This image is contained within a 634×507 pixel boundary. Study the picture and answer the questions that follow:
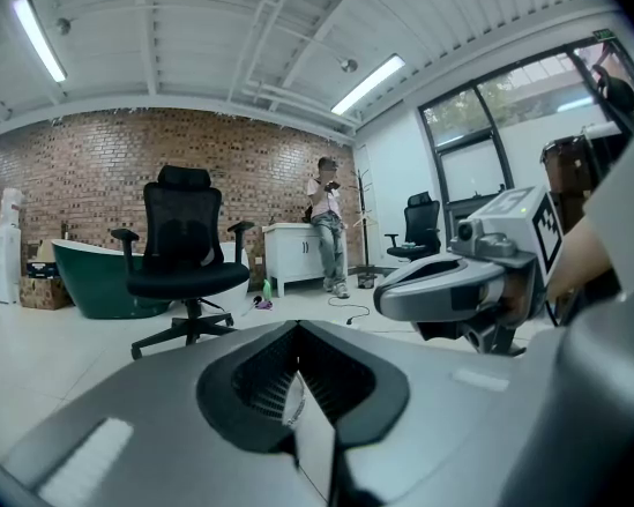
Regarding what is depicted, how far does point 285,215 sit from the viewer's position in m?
2.355

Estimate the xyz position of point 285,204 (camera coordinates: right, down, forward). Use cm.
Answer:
(-43.3, -68.1, 235.6)

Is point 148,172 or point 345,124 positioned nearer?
point 148,172

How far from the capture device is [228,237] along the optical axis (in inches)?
75.88

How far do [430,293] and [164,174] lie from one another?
4.490 ft

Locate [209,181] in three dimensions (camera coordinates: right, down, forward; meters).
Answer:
(-0.753, -0.501, 1.037)

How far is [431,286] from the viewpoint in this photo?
11.4 cm

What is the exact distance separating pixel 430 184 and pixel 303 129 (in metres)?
2.155

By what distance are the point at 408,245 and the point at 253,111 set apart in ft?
9.113

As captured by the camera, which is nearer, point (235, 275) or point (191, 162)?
point (235, 275)

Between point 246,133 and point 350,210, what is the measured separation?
6.885 ft

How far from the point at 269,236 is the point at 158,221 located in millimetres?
1282

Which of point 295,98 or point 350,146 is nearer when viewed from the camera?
point 295,98

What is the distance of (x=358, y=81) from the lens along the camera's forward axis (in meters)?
1.886

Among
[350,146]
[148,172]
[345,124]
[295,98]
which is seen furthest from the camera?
[350,146]

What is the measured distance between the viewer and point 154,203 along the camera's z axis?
0.779 meters

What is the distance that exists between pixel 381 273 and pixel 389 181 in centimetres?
148.4

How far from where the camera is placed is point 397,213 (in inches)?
100.47

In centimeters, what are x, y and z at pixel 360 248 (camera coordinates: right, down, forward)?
(78.5, -7.8, 310.0)

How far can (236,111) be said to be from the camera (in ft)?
6.102

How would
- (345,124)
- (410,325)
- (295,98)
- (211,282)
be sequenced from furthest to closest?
(345,124)
(295,98)
(410,325)
(211,282)

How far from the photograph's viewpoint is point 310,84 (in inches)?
75.82

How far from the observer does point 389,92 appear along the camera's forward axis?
215.7cm
